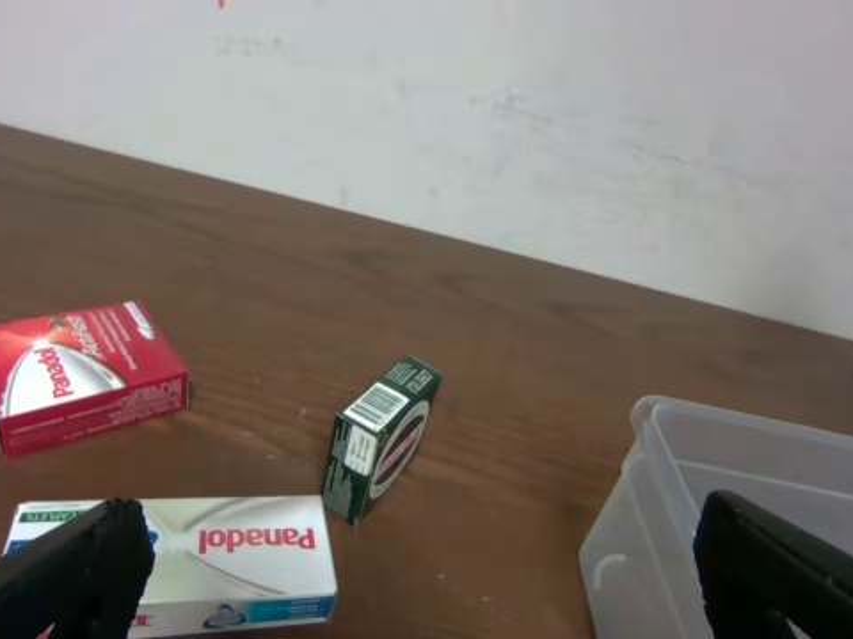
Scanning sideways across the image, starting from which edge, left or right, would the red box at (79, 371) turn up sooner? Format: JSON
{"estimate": "left"}
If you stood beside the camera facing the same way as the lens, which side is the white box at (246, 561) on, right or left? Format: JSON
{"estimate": "left"}
